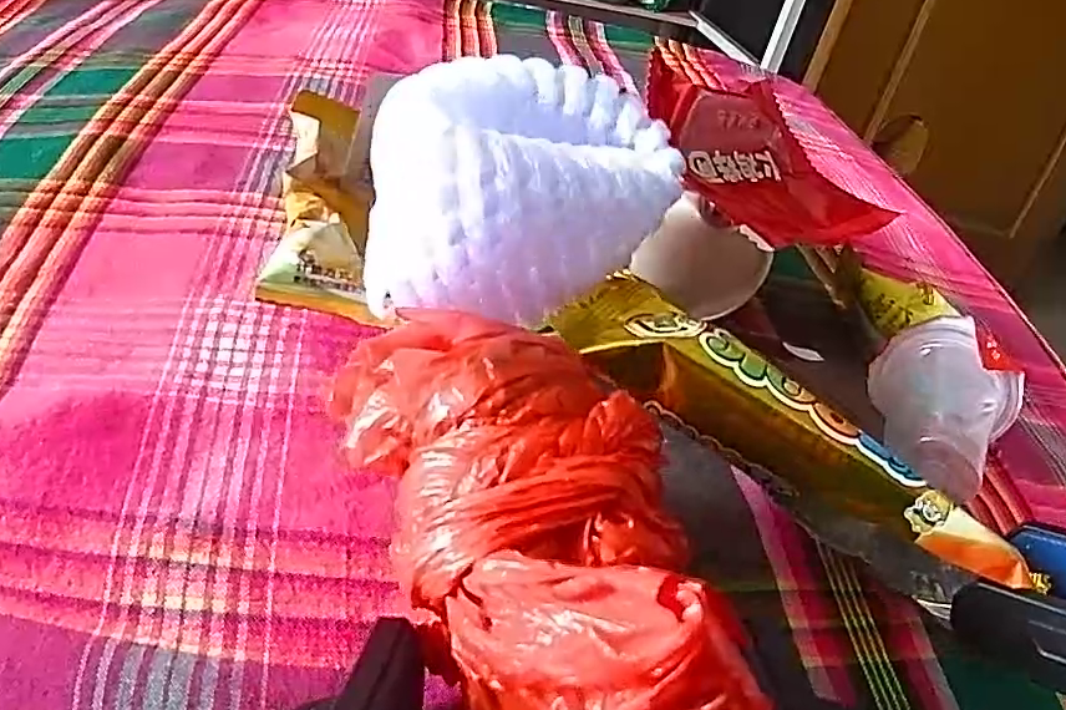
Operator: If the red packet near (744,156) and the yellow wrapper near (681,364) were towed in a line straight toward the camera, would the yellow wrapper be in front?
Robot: yes
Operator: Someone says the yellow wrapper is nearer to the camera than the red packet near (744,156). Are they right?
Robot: yes
